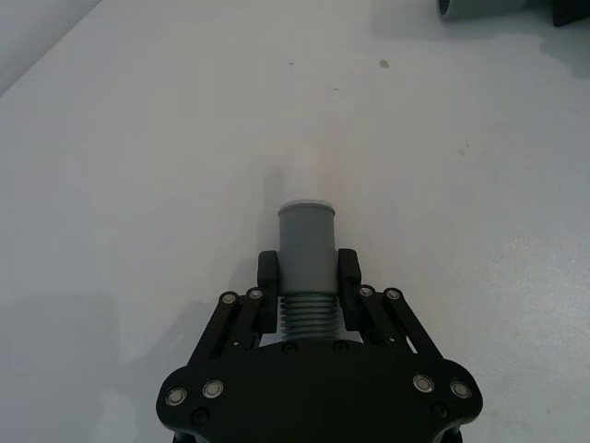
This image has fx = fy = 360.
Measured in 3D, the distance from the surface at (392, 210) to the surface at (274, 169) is 61 mm.
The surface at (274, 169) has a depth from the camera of 182 mm.
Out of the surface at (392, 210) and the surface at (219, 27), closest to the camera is the surface at (392, 210).
